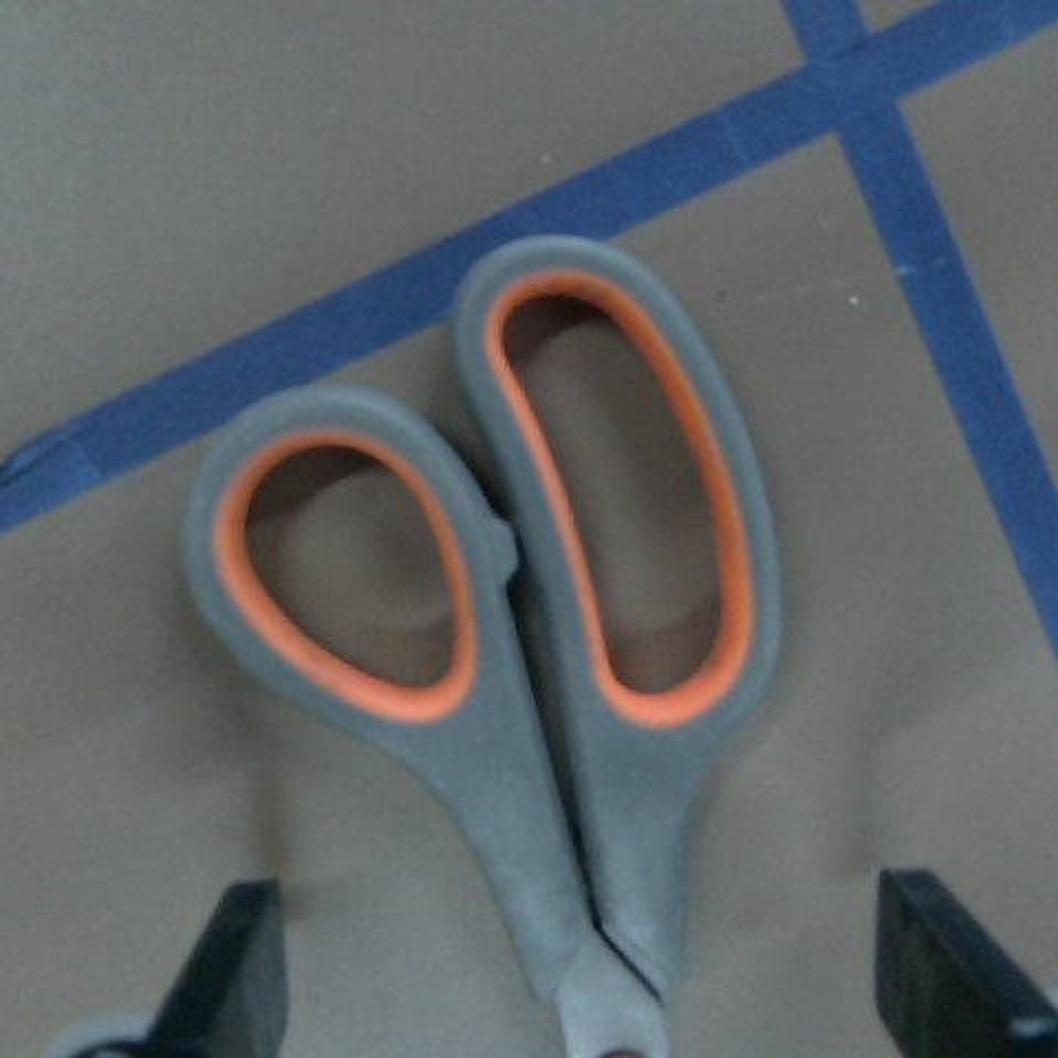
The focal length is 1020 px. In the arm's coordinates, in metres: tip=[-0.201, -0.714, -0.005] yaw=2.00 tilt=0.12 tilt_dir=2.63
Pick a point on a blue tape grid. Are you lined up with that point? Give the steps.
Blue tape grid: at (854, 78)
Where the gripper would land: (573, 901)
Offset right in the image ~ 0.040 m
Offset up in the image ~ 0.123 m
Image right, in the arm's axes = (cos(yaw), sin(yaw)) = (cos(2.00), sin(2.00)) = (-0.416, 0.909)
Image up, in the arm's axes = (-sin(yaw), cos(yaw)) = (-0.909, -0.416)
Move = offset right * image right + offset up * image up = 0.040 * (-0.416, 0.909) + 0.123 * (-0.909, -0.416) = (-0.128, -0.015) m
Goal = tip + move = (-0.201, -0.714) + (-0.128, -0.015) = (-0.329, -0.729) m
Distance to move = sqrt((-0.128)**2 + (-0.015)**2) = 0.129 m
Lined up (within 0.02 m)? 0.129 >= 0.02, so no
